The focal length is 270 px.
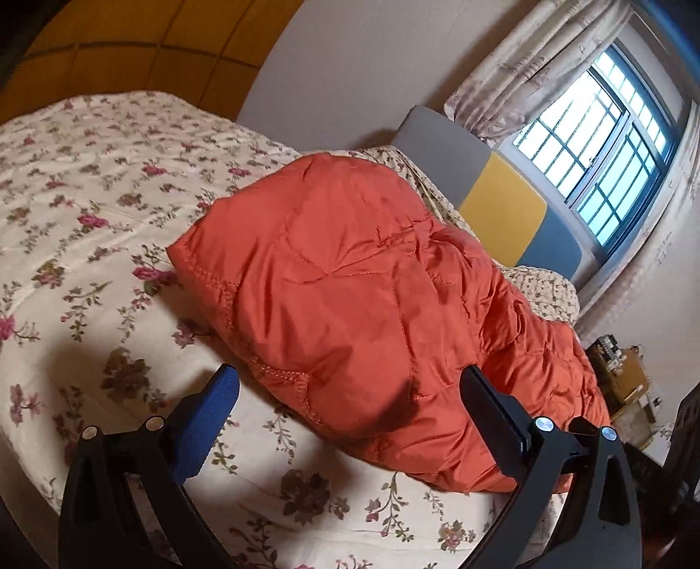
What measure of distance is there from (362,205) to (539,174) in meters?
1.59

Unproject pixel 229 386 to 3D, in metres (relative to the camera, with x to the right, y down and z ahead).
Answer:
(-0.047, 0.037, 0.096)

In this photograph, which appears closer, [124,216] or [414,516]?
[414,516]

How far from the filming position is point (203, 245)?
106mm

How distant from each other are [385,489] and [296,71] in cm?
171.0

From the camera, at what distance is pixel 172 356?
0.12m

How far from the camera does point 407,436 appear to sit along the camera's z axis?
0.12 m

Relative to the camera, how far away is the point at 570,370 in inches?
7.34

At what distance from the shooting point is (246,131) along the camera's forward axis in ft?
1.41

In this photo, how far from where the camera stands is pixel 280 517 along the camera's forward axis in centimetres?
8.8

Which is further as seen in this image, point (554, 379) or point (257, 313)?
point (554, 379)

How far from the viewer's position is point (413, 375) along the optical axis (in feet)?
0.40

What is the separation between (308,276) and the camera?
0.12m

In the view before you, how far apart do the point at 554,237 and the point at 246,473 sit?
142.0 centimetres

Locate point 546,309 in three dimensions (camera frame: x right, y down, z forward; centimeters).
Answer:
(93.7, 7.5, 104.4)

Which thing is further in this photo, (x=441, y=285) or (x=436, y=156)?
(x=436, y=156)

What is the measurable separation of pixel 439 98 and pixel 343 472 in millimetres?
1484
